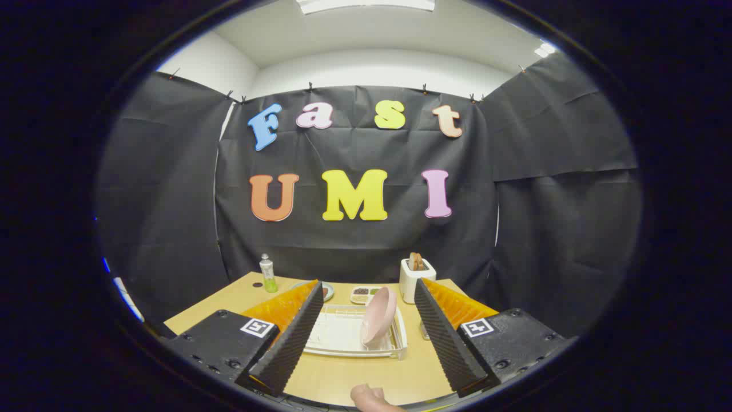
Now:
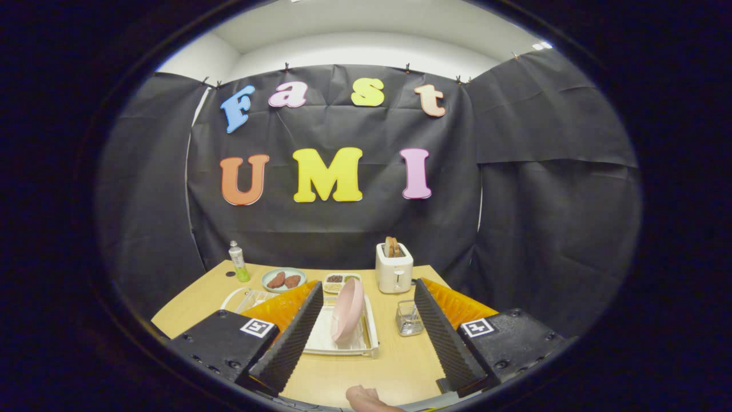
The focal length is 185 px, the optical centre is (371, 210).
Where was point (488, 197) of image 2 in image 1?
[504, 213]
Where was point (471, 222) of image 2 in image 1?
[489, 239]
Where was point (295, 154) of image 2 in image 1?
[324, 175]
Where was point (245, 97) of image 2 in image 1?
[272, 116]
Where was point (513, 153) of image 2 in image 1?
[526, 169]
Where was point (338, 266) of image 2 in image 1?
[364, 280]
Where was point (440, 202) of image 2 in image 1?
[459, 221]
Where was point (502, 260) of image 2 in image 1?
[518, 271]
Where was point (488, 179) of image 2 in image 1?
[503, 196]
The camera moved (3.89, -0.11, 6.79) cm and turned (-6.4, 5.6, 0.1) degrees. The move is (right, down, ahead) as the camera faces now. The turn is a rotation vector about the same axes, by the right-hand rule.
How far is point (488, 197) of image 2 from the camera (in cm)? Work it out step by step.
Match in image 1: (504, 213)
Lens distortion: too large to triangulate
Depth by eye ≈ 91.5 cm
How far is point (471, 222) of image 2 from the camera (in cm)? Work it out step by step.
Match in image 1: (489, 239)
Lens distortion: too large to triangulate
Depth by eye ≈ 99.0 cm
